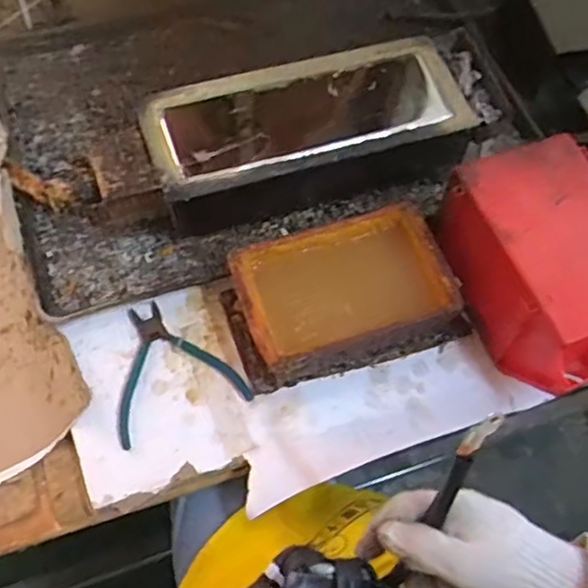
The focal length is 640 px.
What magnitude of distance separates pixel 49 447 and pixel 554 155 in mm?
583

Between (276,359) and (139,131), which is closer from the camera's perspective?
(276,359)

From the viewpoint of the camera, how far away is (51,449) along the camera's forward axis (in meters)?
0.625

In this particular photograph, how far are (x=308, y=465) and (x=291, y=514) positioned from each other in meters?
0.061

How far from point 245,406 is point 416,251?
233 mm

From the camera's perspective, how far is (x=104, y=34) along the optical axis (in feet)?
2.853

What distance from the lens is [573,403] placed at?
1369 mm

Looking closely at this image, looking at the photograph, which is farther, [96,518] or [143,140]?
[143,140]

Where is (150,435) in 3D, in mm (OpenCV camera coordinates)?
(-137, 136, 614)

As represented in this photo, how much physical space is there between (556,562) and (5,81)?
2.632 feet

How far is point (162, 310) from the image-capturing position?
678 millimetres

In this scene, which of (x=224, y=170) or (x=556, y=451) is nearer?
(x=224, y=170)

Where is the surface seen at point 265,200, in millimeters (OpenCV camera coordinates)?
(-32, -104, 737)

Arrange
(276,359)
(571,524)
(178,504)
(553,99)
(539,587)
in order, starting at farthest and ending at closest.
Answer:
(571,524)
(553,99)
(178,504)
(276,359)
(539,587)

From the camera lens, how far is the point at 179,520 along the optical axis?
644 mm

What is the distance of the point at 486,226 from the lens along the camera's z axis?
2.037ft

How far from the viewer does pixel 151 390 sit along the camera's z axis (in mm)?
637

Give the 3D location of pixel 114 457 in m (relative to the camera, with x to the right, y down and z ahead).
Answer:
(-0.167, 0.153, 0.601)

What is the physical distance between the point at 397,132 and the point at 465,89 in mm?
105

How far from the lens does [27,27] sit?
892 mm

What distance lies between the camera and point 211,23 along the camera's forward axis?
0.889 metres

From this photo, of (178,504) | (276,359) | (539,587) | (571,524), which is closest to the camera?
(539,587)

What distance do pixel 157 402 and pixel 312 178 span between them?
305 millimetres
